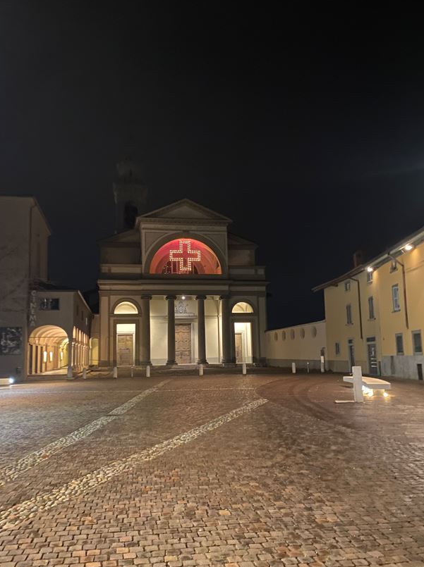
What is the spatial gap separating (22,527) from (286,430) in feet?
19.8

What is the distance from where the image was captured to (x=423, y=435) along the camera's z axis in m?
8.69

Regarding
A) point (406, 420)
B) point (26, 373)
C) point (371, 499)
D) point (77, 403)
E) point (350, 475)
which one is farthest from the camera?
point (26, 373)

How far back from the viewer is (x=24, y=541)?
4.15 metres

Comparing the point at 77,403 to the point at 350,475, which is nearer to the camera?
the point at 350,475

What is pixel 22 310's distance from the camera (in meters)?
30.4

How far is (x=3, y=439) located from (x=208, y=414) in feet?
16.8

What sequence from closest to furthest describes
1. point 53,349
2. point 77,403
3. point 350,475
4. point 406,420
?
point 350,475
point 406,420
point 77,403
point 53,349

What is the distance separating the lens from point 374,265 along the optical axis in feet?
91.2

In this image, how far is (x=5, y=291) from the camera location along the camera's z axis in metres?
30.4

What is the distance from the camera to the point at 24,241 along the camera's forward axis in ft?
103

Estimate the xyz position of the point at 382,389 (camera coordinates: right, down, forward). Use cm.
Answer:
(608, 380, 1619)

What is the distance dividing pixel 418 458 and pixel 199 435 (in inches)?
159

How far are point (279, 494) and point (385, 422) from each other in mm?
5835

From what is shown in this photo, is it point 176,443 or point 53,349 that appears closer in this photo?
point 176,443

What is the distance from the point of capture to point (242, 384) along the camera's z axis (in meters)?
22.5

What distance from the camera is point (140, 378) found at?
98.3 feet

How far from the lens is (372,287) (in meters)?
28.6

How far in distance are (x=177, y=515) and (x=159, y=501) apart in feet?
1.82

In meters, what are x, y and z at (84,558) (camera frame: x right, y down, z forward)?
(-1.09, 2.34, 3.80)

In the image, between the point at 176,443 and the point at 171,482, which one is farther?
the point at 176,443

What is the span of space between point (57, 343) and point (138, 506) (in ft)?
127

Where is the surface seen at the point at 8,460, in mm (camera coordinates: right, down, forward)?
(-3294, 2870, 7238)
